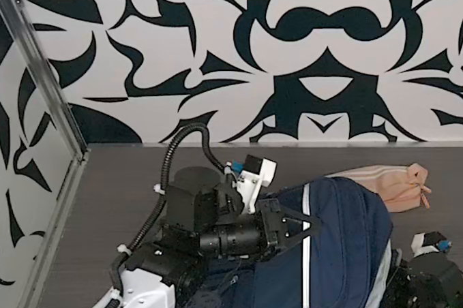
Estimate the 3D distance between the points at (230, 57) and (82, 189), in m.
0.46
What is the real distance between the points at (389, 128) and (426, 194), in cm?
21.5
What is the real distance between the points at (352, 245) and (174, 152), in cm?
29.8
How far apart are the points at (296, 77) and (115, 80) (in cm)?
40.2
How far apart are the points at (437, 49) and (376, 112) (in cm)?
20.5
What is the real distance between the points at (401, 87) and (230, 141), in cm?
43.0
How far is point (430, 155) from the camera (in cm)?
127.1
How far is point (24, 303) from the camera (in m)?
1.04
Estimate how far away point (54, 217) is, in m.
1.18
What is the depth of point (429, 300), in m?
0.70
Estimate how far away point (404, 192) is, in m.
1.13
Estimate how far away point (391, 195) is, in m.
1.13
